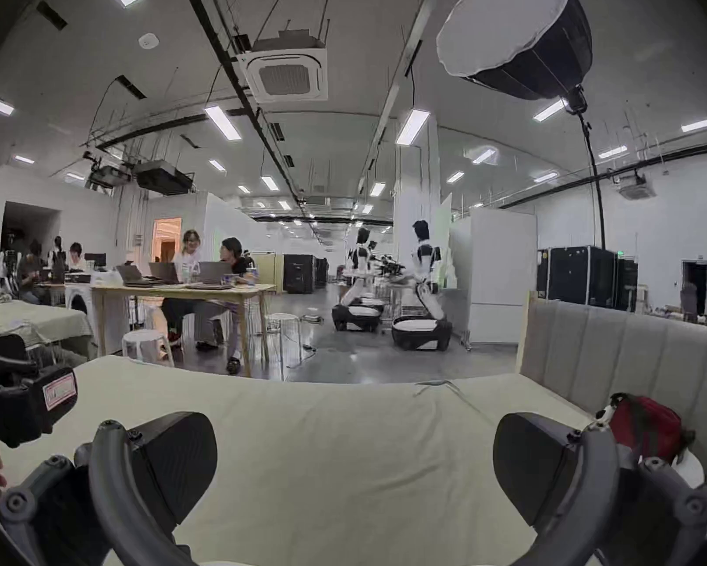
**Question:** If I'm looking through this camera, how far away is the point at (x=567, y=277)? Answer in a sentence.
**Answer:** It's 3.01 m away.

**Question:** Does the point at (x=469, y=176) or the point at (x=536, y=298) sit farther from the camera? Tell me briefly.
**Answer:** The point at (x=469, y=176), by depth.

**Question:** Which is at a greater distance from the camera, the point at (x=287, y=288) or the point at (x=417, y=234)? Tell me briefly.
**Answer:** The point at (x=287, y=288).

